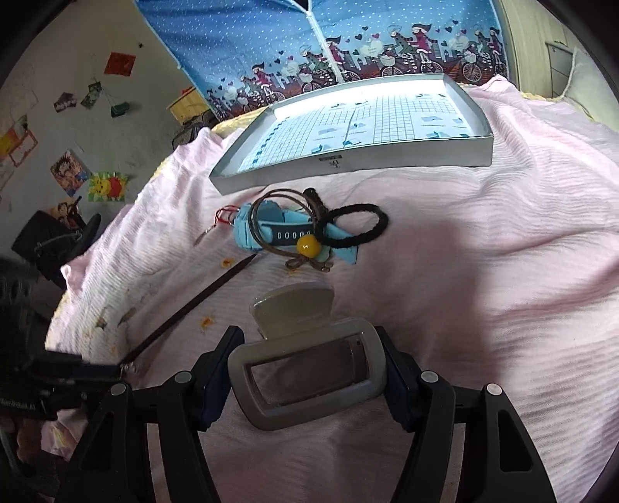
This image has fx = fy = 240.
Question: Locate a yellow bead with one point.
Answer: (308,244)

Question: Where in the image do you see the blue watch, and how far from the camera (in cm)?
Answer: (271,228), 18.2cm

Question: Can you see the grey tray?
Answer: Yes

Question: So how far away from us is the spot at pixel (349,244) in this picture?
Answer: Roughly 15.0cm

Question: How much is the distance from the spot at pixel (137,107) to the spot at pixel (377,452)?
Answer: Roughly 270.1cm

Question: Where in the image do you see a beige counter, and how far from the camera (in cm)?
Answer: Beige counter not found

